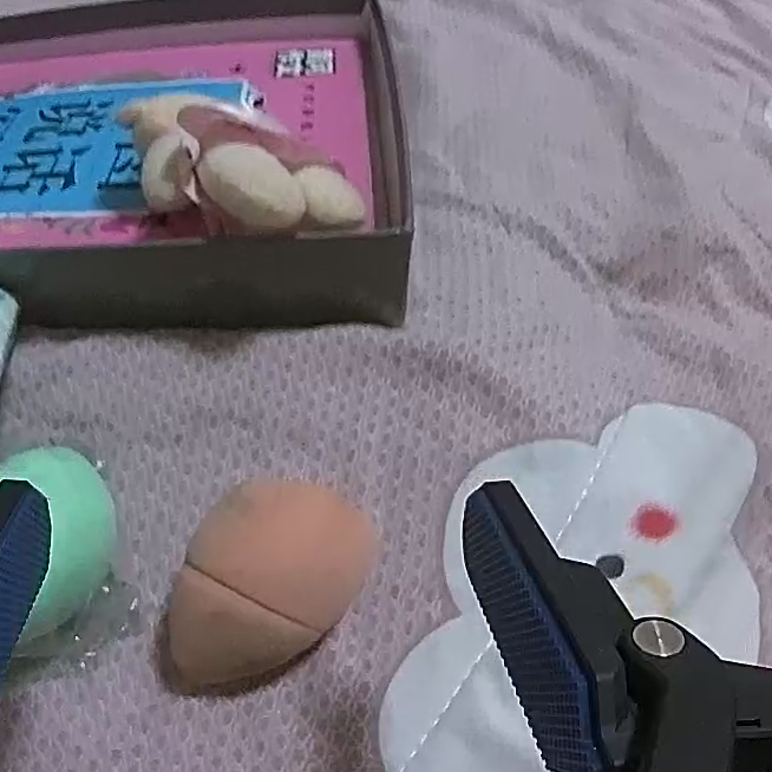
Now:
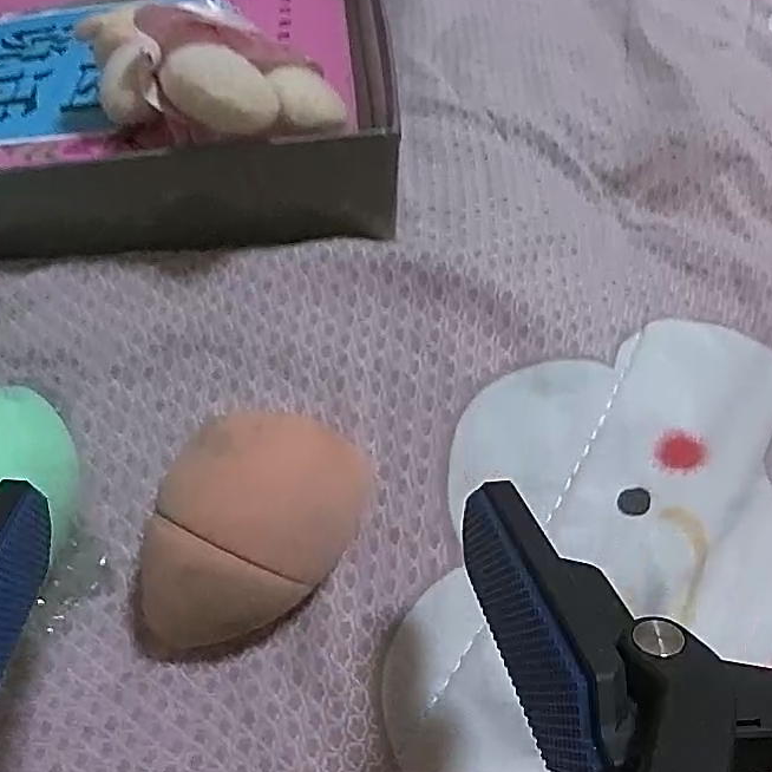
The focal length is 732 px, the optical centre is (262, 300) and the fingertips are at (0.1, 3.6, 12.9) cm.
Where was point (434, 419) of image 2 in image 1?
[433, 490]
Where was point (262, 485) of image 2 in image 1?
[279, 543]
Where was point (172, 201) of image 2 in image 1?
[204, 285]
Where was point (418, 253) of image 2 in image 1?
[424, 340]
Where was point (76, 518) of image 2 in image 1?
[109, 567]
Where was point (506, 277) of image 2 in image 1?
[504, 364]
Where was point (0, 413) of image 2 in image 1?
[46, 471]
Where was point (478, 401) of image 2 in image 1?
[473, 475]
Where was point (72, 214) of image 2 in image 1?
[110, 291]
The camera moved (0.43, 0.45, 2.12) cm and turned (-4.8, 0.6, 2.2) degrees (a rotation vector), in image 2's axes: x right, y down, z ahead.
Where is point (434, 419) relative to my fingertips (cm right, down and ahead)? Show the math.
Match in image 1: (433, 490)
Lens distortion: small
Corrected for the turn = (433, 490) rotated by (4.8, -0.6, -2.2) degrees = (428, 419)
Parallax in x = 428 - 434 = -6 px, too small to triangulate
Depth ≈ 16.6 cm
Right of the camera = (x - centre x) × depth / focal length = (434 - 262) × 16.6 / 732 = 3.9 cm
Down from the camera = (y - centre y) × depth / focal length = (419 - 300) × 16.6 / 732 = 2.7 cm
Offset = (right, down, depth) - fingertips = (3.9, 2.7, 16.6) - (0.1, 3.6, 12.9) = (3.8, -0.9, 3.7) cm
Is that point where the fingertips would close? no
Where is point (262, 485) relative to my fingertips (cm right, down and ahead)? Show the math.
Match in image 1: (279, 543)
Lens distortion: too large to triangulate
Depth ≈ 13.1 cm
Right of the camera = (x - centre x) × depth / focal length = (262 - 262) × 13.1 / 732 = 0.0 cm
Down from the camera = (y - centre y) × depth / focal length = (485 - 300) × 13.1 / 732 = 3.3 cm
Offset = (right, down, depth) - fingertips = (0.0, 3.3, 13.1) - (0.1, 3.6, 12.9) = (-0.1, -0.3, 0.2) cm
Is that point where the fingertips would close? yes
